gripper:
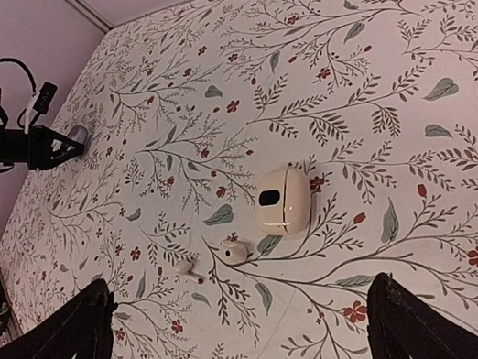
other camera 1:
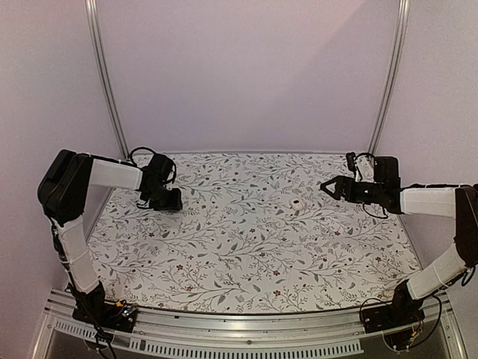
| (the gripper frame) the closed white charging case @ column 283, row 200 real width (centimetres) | 4.3 |
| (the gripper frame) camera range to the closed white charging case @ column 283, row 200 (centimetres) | 22.9 |
